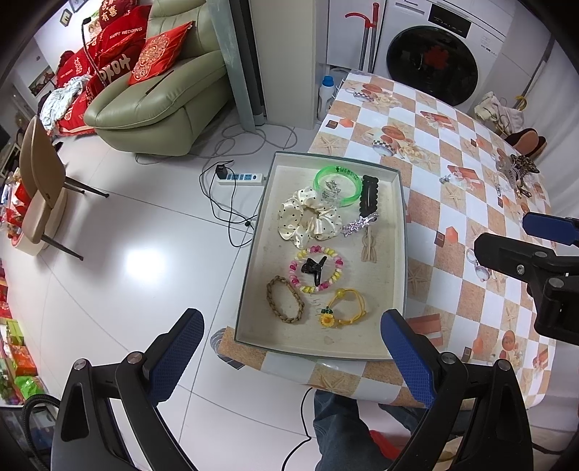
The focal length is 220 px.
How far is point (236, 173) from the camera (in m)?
1.046
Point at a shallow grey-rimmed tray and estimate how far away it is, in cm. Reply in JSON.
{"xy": [380, 282], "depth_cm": 30.0}
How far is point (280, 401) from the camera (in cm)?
72.2
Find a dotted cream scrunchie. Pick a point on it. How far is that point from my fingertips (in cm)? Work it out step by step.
Where the fingertips would meet: pixel (291, 305), depth ≈ 13.1 cm
Dotted cream scrunchie: pixel (294, 228), depth ≈ 29.7 cm
Forward = object depth - fingertip depth = 29.7 - 13.1 = 16.6 cm
Right of the fingertips ≈ 0.3 cm
Down from the fingertips ≈ -6.1 cm
Total distance = √(forward² + right² + down²) = √(16.6² + 0.3² + (-6.1)²) = 17.7 cm
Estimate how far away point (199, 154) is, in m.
1.101
